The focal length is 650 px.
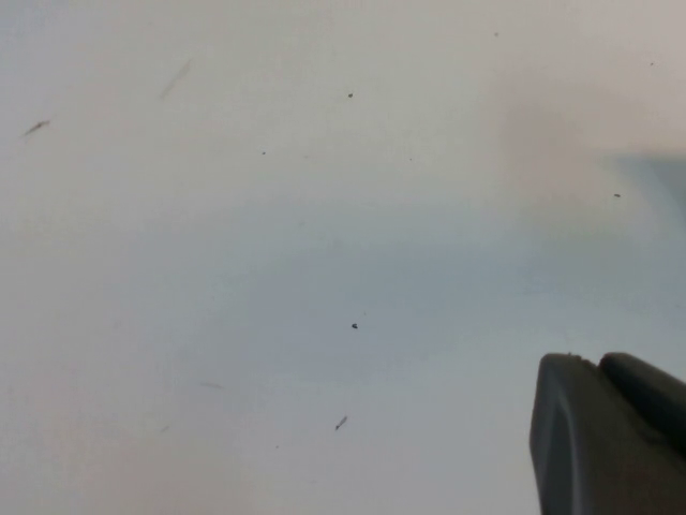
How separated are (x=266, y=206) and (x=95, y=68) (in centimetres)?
22.5

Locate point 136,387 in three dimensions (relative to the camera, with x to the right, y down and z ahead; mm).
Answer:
(-96, 58, 308)

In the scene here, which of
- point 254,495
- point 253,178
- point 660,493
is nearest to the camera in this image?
point 660,493

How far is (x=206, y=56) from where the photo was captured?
51.0 centimetres

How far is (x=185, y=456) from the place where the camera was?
28.0 cm

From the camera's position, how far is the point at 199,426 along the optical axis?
0.290 m

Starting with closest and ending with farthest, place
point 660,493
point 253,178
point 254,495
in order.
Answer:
point 660,493 → point 254,495 → point 253,178

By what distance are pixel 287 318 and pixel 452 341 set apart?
8.3 centimetres

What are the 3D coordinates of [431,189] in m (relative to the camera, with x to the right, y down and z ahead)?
(0.055, -0.046, 0.385)

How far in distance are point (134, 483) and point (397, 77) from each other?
32.3 centimetres

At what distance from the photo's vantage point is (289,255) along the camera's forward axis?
14.16 inches

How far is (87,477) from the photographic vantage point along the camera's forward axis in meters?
0.278

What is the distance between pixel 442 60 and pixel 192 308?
266mm

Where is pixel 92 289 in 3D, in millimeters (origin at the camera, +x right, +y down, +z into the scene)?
(-135, 13, 357)

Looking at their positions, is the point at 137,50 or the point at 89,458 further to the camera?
the point at 137,50

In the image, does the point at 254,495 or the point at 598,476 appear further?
the point at 254,495

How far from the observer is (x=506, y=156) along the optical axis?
39.8 cm

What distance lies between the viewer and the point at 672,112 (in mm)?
410

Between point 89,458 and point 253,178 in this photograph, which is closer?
point 89,458

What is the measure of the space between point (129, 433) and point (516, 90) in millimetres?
326

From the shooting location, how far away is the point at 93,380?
313 millimetres

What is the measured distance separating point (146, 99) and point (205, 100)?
45 mm

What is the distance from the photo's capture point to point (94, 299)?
35.1 centimetres
